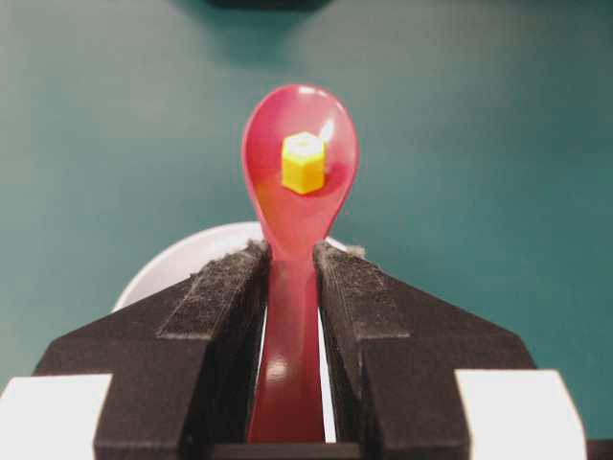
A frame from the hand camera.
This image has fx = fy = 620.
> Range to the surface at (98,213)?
419 mm
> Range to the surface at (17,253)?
397 mm
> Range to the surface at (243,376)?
130 mm
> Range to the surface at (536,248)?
429 mm
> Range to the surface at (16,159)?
437 mm
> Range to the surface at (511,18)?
576 mm
